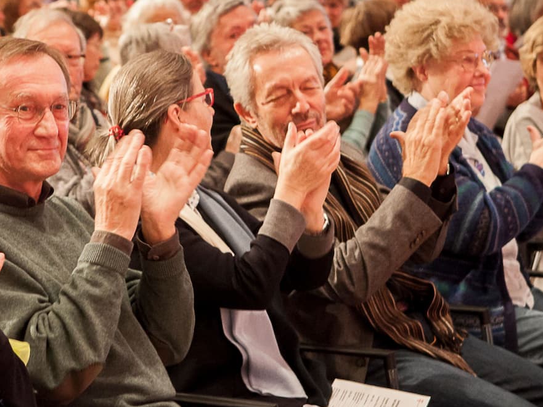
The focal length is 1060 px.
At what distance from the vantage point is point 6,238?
6.55ft

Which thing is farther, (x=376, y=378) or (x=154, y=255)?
(x=376, y=378)

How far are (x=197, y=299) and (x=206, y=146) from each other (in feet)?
1.10

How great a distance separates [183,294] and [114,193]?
27cm

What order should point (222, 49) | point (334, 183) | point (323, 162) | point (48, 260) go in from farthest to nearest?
point (222, 49) > point (334, 183) > point (323, 162) > point (48, 260)

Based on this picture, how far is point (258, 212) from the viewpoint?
2.76 meters

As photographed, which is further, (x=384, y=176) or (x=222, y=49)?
(x=222, y=49)

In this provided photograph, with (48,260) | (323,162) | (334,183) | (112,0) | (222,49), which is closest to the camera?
(48,260)

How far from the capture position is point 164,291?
2083 mm

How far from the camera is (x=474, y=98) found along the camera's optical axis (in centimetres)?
332

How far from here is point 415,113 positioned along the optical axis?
10.4 ft

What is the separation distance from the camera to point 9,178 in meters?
2.09

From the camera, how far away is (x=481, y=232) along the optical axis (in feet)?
9.99

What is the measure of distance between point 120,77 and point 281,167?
424 mm

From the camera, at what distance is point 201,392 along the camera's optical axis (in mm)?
2362

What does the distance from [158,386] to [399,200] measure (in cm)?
88

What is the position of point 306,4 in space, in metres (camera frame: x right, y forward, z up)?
(0.15, 4.77, 0.89)

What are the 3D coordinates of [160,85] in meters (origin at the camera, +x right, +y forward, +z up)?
(-0.25, 2.37, 0.27)

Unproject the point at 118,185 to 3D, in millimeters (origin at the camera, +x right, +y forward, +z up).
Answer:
(-286, 1965, 34)

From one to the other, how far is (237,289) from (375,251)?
0.49 meters

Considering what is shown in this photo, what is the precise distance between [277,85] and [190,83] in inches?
17.4

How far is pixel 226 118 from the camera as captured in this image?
13.5 ft

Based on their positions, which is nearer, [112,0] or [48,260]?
[48,260]
